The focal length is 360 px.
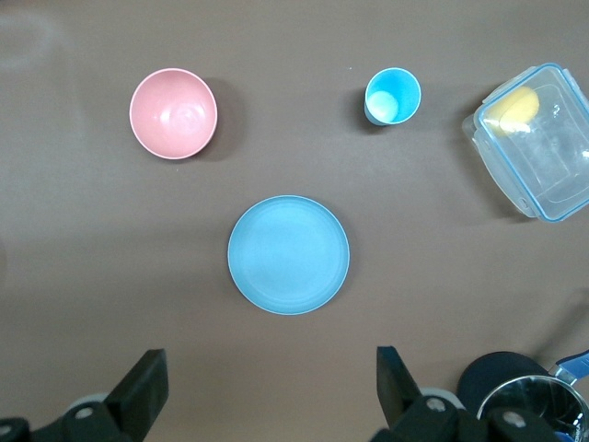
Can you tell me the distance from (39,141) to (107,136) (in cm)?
12.0

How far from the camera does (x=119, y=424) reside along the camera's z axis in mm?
110

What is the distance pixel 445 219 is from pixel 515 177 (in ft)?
0.393

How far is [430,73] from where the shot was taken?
56.0 centimetres

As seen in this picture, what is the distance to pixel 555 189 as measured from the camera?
1.685ft

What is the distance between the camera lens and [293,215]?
0.589m

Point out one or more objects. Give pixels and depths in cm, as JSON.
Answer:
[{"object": "light blue plate", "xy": [289, 254], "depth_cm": 59.6}]

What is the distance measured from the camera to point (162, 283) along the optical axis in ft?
2.010

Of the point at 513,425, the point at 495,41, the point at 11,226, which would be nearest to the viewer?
the point at 513,425

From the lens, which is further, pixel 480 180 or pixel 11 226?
pixel 11 226

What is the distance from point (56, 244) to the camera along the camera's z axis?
0.614 metres

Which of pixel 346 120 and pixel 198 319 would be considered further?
pixel 198 319

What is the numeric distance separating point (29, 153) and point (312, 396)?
2.107ft

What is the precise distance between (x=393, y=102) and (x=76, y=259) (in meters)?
0.595

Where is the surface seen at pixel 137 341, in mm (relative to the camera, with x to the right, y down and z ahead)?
(-281, 209, 624)

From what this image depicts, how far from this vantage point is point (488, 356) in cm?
59.7

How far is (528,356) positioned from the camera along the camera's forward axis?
600 millimetres

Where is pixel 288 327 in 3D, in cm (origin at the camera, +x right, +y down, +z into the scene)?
(-1.4, 18.0, 61.1)
